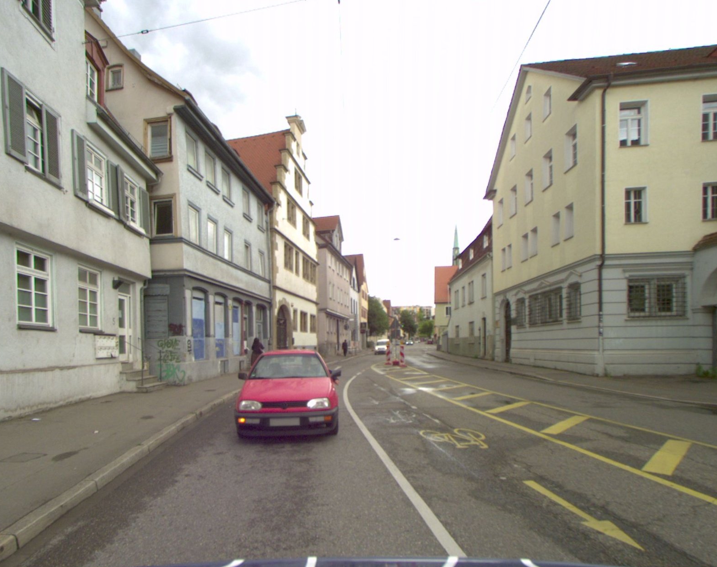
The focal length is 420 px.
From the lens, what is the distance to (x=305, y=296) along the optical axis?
1206 inches

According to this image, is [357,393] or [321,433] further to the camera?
[357,393]

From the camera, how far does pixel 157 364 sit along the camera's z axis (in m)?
13.4

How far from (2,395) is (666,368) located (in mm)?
20058

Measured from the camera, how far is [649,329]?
16568 mm

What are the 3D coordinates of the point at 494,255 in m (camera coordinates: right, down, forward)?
(8.58, -1.60, 28.77)

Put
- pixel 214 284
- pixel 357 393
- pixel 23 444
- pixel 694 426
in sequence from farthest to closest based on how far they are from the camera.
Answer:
pixel 214 284
pixel 357 393
pixel 694 426
pixel 23 444

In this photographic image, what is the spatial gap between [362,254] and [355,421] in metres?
56.6

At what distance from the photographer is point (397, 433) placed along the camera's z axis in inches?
287

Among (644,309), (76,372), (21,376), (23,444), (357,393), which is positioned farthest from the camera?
(644,309)

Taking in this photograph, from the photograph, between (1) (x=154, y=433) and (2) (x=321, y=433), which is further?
(1) (x=154, y=433)

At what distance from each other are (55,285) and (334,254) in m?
32.5

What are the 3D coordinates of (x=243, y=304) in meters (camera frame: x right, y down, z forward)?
(-5.56, 0.98, 19.34)

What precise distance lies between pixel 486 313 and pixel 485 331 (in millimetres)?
1552

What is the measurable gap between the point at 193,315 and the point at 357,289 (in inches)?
1692

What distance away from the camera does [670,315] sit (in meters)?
17.0

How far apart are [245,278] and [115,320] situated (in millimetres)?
8918

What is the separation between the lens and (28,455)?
16.9 feet

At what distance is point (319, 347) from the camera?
37038 mm

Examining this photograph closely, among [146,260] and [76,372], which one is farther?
[146,260]

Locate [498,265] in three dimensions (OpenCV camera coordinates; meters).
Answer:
(8.58, -0.96, 28.01)

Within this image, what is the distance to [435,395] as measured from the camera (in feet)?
39.9

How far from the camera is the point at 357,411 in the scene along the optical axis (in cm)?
965
